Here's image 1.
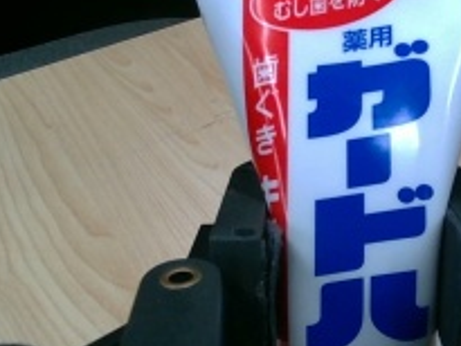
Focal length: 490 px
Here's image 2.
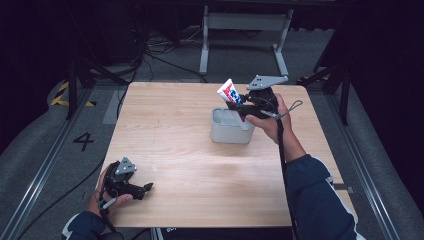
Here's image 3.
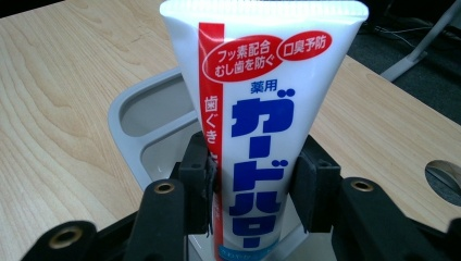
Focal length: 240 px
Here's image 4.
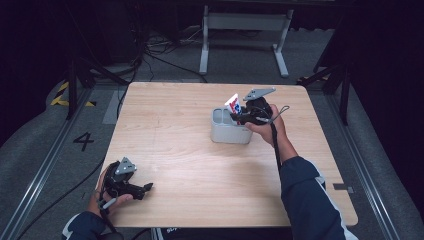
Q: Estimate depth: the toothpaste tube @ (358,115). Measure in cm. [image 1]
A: 7.3 cm
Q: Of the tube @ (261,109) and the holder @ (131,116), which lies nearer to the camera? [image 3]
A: the tube
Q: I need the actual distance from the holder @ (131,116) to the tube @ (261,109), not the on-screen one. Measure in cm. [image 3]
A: 9.3 cm
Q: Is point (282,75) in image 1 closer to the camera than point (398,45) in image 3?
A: yes
